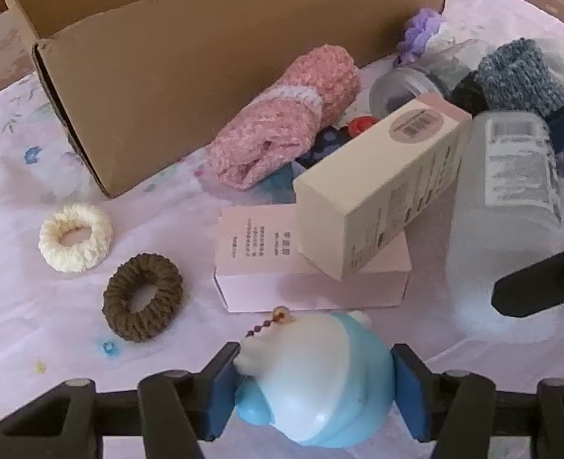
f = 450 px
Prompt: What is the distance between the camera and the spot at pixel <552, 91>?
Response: ~18.7 centimeters

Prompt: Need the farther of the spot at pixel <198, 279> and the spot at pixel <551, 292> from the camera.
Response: the spot at pixel <198, 279>

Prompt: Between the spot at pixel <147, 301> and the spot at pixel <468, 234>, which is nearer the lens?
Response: the spot at pixel <468, 234>

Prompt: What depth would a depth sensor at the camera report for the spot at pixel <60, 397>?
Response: ~8.4 centimeters

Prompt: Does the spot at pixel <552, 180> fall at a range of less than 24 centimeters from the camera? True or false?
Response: true

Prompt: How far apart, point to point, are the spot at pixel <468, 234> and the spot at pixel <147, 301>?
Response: ~14.5 centimeters

